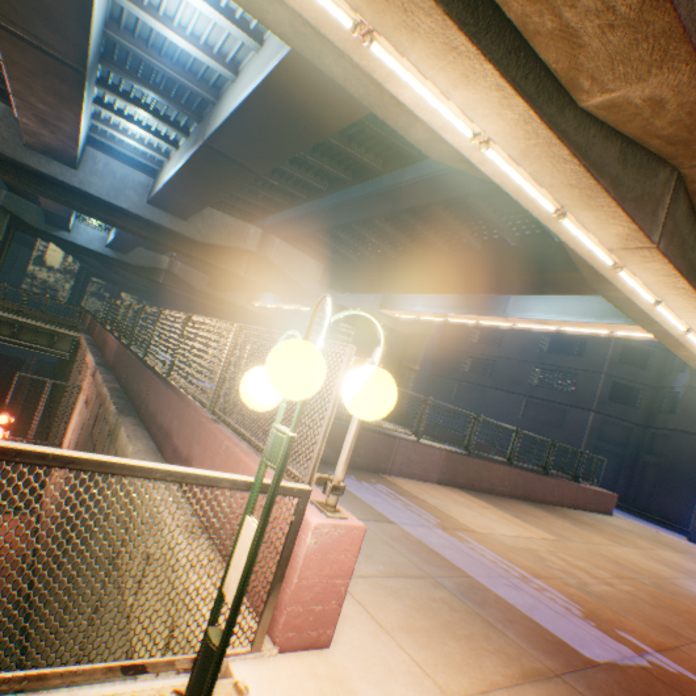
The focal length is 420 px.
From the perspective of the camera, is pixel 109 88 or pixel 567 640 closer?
pixel 567 640

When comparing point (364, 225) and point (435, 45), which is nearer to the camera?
point (435, 45)

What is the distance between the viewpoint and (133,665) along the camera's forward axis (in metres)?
2.26

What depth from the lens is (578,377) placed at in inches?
1358

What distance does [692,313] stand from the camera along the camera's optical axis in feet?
36.2

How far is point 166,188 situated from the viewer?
18.4 m

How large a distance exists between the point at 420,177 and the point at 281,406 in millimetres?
16307

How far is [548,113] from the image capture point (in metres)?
6.11

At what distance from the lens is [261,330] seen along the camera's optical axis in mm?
4677

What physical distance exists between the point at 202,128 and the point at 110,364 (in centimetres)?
836

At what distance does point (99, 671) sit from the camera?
216cm

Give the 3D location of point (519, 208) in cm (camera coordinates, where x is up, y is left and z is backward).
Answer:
(475, -576, -1469)

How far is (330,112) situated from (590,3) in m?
5.85

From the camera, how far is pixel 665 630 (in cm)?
602

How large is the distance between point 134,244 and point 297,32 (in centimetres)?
3502

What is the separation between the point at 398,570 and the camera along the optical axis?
16.2 feet

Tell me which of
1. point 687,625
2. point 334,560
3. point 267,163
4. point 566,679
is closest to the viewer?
point 334,560

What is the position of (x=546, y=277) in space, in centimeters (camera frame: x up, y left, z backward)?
(252, -707, -1553)

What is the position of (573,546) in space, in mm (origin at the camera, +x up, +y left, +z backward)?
(-4351, -4895, -9478)

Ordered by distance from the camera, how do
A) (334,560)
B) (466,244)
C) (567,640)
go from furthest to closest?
(466,244), (567,640), (334,560)

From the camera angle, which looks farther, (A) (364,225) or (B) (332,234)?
(B) (332,234)

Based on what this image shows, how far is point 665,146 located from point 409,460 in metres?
8.20

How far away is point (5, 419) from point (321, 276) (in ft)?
61.5
